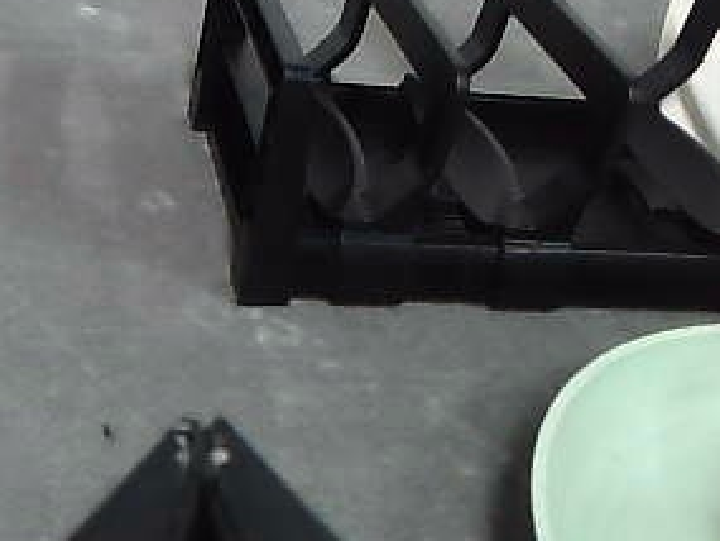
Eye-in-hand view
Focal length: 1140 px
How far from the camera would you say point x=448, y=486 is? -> Looks like 303 mm.
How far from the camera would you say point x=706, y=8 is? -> Looks like 447 mm.
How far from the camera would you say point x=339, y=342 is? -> Looks like 340 mm.
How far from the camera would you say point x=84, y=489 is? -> Looks like 271 mm.
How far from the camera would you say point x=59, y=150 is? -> Looks like 388 mm.
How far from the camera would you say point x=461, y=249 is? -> Looks like 362 mm.
